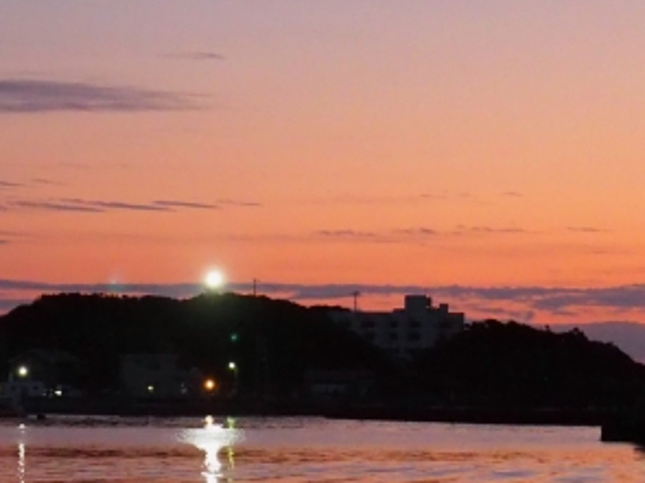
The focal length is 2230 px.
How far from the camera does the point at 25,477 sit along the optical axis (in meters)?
74.2

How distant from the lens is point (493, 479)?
75088 mm

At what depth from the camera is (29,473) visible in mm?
78449

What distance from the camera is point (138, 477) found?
7575 cm

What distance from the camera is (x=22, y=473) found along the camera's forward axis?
7838cm

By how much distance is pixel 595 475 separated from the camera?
262 ft
